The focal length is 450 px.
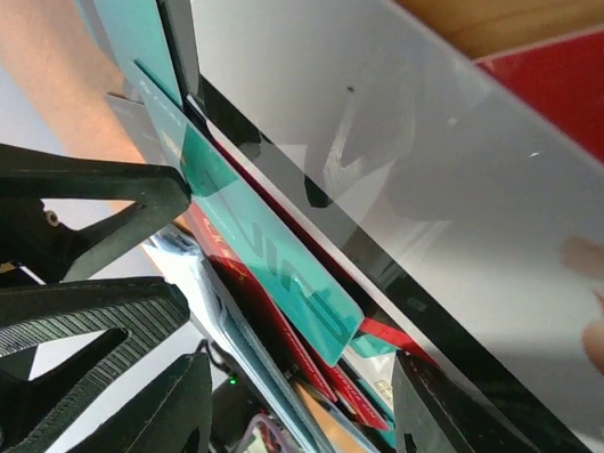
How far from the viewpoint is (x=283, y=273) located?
0.384ft

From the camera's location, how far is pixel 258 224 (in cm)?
11.0

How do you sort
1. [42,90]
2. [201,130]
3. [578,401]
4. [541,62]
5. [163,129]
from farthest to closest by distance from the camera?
[42,90] > [163,129] > [201,130] > [578,401] > [541,62]

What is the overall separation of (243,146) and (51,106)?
0.361 metres

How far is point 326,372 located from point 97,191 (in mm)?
99

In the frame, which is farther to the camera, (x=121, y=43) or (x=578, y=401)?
(x=121, y=43)

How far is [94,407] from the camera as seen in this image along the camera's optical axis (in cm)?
74.5

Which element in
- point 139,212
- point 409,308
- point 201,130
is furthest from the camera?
point 139,212

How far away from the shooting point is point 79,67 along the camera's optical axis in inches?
7.12

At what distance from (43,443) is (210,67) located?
115 mm

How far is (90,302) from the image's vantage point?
104 millimetres

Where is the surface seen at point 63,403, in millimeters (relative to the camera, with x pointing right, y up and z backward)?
(-64, -48, -121)

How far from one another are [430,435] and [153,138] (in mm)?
122

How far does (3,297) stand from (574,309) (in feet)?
0.366

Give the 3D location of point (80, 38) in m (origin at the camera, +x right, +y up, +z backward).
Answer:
(-0.074, 0.063, -0.147)

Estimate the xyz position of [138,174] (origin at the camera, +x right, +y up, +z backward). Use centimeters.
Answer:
(-5.1, 1.6, -13.9)

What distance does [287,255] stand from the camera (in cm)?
10.6

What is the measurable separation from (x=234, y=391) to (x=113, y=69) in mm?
450

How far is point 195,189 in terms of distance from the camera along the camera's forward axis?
144mm

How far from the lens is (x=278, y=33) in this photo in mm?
57

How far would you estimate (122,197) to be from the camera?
0.144 metres

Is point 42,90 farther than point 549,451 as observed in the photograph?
Yes
